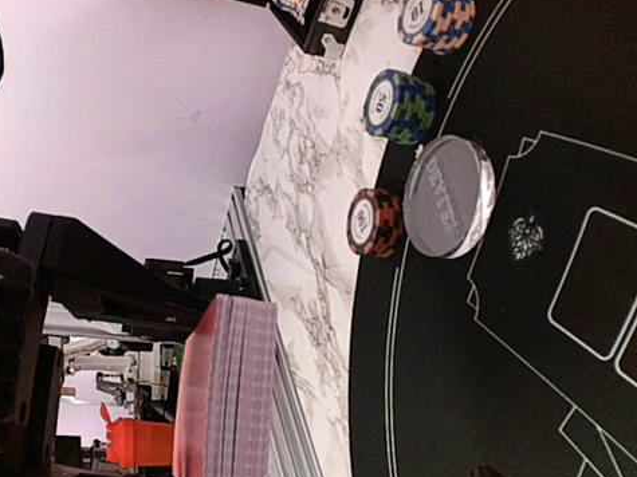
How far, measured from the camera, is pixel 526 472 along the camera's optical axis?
0.153 m

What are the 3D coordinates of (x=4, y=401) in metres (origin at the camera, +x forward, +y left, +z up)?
(0.058, 0.049, -0.025)

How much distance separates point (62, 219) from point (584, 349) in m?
0.185

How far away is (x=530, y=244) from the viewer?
0.570ft

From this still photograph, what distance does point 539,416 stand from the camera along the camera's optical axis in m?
0.154

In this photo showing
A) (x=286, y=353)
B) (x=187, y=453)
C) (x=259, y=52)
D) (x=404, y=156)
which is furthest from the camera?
(x=259, y=52)

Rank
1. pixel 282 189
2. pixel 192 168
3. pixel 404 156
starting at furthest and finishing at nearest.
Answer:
pixel 192 168 > pixel 282 189 > pixel 404 156

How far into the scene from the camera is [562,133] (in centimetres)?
16.2

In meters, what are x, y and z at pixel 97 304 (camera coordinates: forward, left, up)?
(0.155, 0.081, -0.024)

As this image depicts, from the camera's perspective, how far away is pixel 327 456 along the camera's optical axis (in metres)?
0.309

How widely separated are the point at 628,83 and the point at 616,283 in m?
0.071

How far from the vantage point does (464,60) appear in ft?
0.733

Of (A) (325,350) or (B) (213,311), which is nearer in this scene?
(B) (213,311)

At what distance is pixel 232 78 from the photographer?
23.35 inches

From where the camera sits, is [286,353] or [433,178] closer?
[433,178]

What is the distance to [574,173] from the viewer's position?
0.156m

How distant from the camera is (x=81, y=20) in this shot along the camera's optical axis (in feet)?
1.614

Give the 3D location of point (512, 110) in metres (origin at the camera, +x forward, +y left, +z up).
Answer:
(0.189, -0.086, 0.058)

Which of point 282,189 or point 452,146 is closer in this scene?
point 452,146

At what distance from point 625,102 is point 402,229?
14.6 centimetres

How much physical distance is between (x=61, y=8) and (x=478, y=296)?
0.578 metres

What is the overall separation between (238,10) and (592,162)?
513 millimetres

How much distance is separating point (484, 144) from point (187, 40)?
471 millimetres
